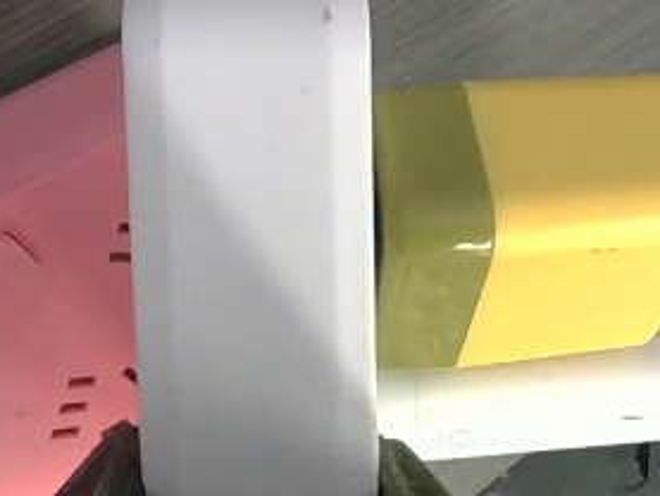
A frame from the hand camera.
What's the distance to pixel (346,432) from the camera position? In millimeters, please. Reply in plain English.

Seen from the camera, pixel (346,432) lies at a depth of 114 mm.

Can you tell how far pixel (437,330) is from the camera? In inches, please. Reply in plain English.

In this image, the depth of pixel (437,330) is roughly 5.3 in.

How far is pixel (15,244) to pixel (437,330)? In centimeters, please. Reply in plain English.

Going straight from pixel (15,244) to pixel (437,330) covers 8.0 cm.

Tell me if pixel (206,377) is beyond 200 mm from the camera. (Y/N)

N

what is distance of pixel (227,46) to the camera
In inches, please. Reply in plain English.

The range from the camera to pixel (227,46) is 4.4 in.

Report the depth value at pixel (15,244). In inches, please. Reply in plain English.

In camera coordinates, pixel (15,244) has a depth of 6.6 in.

